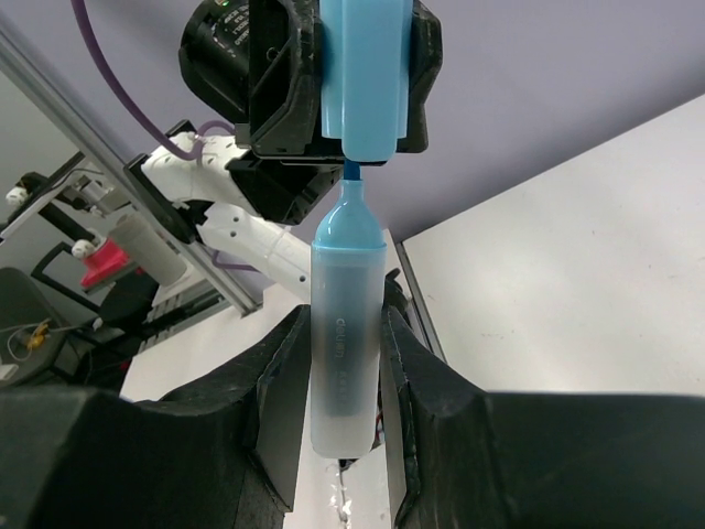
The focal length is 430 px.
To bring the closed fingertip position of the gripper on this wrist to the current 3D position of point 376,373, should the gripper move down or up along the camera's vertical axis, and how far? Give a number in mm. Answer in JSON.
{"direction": "down", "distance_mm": 19}

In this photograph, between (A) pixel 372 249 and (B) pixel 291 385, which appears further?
(A) pixel 372 249

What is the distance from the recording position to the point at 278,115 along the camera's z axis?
0.479 ft

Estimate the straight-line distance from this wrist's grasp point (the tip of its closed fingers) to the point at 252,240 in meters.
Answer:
0.36

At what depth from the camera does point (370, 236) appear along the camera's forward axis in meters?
0.13

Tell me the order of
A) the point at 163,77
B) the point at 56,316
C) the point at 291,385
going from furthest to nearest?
the point at 56,316, the point at 163,77, the point at 291,385

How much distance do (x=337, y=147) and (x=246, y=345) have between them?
624 millimetres

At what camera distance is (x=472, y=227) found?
0.70 m

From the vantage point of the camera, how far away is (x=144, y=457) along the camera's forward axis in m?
0.04

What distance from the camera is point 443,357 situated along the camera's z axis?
0.55 m

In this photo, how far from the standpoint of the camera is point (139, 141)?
64.8 centimetres

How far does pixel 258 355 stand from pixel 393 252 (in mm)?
640

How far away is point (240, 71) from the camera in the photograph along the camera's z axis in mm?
251

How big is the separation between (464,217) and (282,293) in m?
0.35

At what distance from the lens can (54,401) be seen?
3.4cm

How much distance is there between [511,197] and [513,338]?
27.9 cm

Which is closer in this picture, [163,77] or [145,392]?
[163,77]

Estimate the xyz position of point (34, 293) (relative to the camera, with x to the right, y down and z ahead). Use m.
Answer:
(-1.678, 0.166, 2.190)

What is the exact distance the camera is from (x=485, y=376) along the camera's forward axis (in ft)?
1.64

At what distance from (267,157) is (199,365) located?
0.68 m

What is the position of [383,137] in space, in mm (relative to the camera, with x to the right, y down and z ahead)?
(6, -33, 114)

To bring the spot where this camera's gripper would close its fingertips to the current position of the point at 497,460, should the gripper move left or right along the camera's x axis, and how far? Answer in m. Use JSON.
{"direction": "right", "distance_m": 0.016}

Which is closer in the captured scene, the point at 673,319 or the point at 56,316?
the point at 673,319

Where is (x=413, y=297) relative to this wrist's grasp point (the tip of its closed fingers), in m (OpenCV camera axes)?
(0.082, 0.034, 0.496)

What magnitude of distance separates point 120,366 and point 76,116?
2250 millimetres

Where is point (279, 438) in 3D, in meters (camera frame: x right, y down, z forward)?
(-0.017, 0.037, 0.089)

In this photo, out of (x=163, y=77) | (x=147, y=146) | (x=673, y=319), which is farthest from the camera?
(x=147, y=146)
